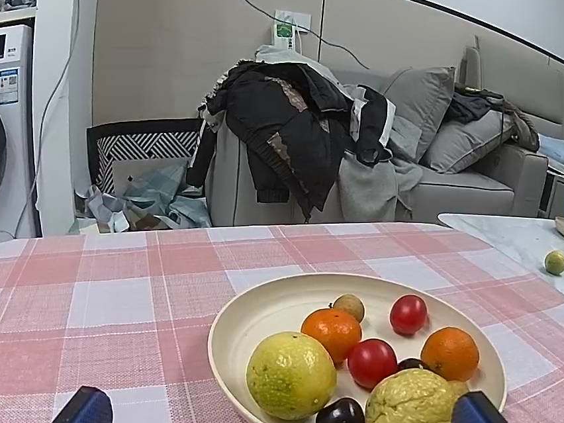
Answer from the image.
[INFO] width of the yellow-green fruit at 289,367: 4.5 centimetres
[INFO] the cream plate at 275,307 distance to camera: 31.3 centimetres
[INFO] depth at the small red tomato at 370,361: 23.9 centimetres
